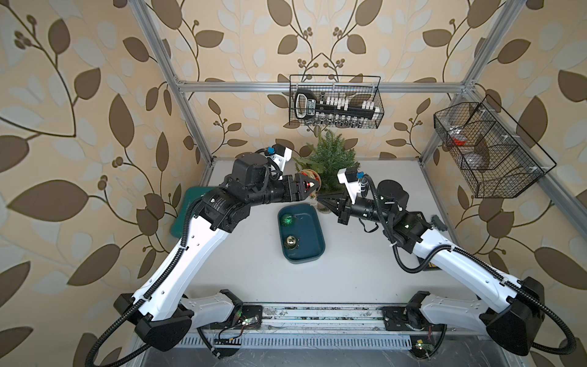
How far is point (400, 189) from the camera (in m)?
0.527
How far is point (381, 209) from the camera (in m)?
0.549
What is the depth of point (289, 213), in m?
0.995
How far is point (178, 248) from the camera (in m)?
0.411
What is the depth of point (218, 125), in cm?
110.8
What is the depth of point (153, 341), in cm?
37.3
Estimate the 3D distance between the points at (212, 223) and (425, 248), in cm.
45.1
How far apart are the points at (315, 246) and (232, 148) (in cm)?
68.9
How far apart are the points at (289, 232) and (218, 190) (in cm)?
52.7
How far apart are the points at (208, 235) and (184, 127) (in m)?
0.845
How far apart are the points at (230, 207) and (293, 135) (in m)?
0.788
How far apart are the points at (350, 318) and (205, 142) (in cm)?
105.4
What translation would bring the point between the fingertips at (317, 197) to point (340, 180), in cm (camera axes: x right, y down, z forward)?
5.6, -4.7, -7.2
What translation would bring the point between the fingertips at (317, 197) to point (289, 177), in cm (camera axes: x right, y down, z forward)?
-7.2, -5.6, -12.1
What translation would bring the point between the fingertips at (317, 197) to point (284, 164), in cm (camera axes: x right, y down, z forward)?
-8.8, -8.8, -9.1
